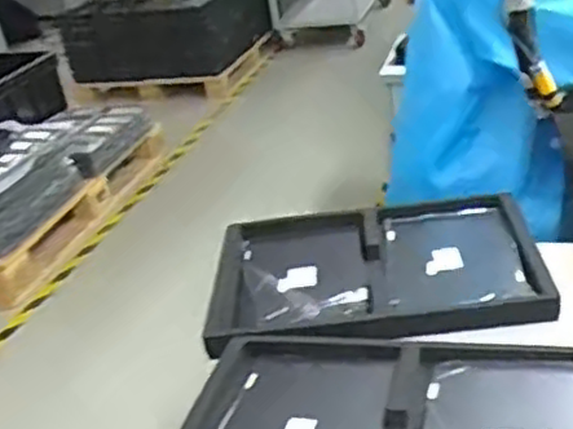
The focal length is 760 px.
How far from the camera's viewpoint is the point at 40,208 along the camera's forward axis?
2159 millimetres

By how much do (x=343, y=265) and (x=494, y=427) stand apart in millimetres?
354

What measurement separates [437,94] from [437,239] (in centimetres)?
34.5

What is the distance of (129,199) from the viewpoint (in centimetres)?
266.2

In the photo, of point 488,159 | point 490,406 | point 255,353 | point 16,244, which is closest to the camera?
point 490,406

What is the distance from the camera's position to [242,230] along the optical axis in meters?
1.117

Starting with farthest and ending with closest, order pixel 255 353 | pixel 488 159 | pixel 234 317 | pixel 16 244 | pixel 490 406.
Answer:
pixel 16 244, pixel 488 159, pixel 234 317, pixel 255 353, pixel 490 406

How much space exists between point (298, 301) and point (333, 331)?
0.079 meters

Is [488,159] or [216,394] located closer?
[216,394]

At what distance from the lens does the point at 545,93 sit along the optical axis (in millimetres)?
922

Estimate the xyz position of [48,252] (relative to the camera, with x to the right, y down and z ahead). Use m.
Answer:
(-0.666, 0.113, 2.232)

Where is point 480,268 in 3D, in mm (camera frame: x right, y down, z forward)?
(264, 73, 1002)

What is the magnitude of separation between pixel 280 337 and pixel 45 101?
7.047 feet

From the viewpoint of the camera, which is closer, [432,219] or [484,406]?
[484,406]

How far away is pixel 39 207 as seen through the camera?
7.054 ft

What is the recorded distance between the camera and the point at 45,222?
2200mm

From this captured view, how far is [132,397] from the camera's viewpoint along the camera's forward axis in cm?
171.2

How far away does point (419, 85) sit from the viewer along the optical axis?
4.383ft

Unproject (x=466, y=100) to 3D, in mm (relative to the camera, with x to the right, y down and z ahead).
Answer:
(295, -187, 1231)

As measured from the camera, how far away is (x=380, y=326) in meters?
0.885

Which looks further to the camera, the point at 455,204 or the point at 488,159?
the point at 488,159

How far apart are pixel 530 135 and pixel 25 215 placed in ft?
4.617

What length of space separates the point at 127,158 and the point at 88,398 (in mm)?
1135
